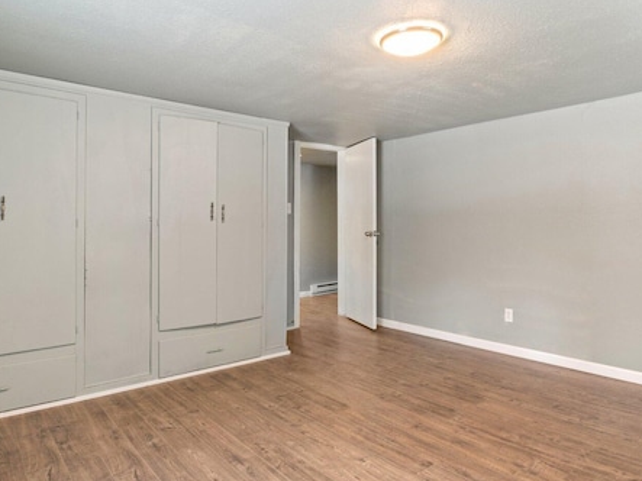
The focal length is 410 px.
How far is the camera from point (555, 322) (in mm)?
3710

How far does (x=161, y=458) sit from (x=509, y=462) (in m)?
1.82

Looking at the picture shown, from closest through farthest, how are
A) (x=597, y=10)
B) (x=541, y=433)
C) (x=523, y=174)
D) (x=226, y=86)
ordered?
(x=597, y=10)
(x=541, y=433)
(x=226, y=86)
(x=523, y=174)

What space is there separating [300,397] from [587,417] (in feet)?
6.18

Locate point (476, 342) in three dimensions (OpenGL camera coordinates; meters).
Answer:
(1.60, -1.05, -4.28)

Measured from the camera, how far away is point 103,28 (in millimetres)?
2050

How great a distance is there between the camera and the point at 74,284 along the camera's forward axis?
2.92m

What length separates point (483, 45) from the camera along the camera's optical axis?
2.31 m

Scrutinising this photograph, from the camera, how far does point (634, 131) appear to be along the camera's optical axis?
3249 millimetres

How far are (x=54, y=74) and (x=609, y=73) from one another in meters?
3.73

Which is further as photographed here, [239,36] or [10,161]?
[10,161]

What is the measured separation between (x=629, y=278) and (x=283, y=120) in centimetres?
326

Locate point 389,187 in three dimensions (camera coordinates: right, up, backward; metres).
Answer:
(0.85, 0.67, -5.15)

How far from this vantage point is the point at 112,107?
3.07 meters

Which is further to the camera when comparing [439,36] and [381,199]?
[381,199]

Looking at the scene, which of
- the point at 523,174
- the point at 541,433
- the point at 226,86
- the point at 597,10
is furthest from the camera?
the point at 523,174

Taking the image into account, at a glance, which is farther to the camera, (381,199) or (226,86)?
(381,199)

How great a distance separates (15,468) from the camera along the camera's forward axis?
2.08m

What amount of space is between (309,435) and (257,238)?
6.35ft

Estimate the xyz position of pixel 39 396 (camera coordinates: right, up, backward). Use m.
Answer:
(-1.92, -1.06, -2.78)

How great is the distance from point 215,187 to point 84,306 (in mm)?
1380

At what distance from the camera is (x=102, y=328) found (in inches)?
120

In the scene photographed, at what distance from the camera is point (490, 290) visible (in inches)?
164
